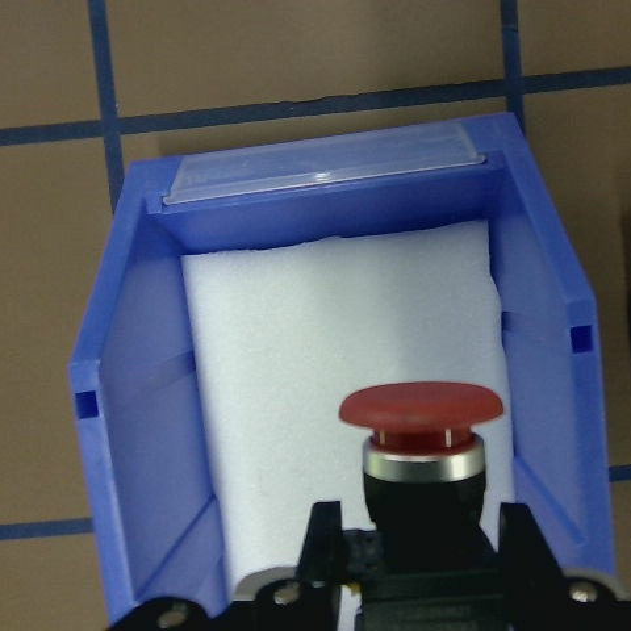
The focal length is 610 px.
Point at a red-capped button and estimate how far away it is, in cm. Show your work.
Pixel: (417, 417)
Edges: (341, 417), (496, 417)
Span in pixels = 496 - 341 = 155 px
Physical span ≈ 3.4 cm
Depth = focal length × physical span / span in pixels = 610 × 3.4 / 155 = 13.4 cm
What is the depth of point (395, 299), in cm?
33.8
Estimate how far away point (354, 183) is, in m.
0.30
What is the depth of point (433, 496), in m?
0.13
